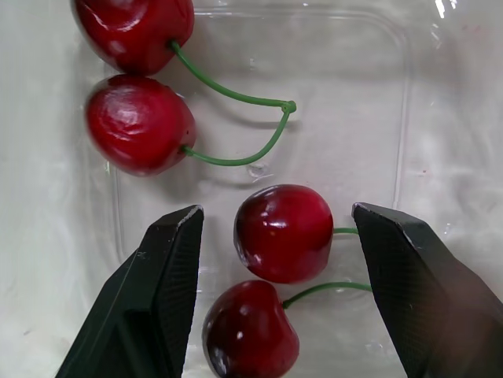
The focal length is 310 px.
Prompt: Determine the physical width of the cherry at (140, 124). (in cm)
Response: 3.1 centimetres

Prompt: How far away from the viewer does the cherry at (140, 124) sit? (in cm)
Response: 8.4 centimetres

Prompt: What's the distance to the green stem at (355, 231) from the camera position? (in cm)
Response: 11.0 centimetres

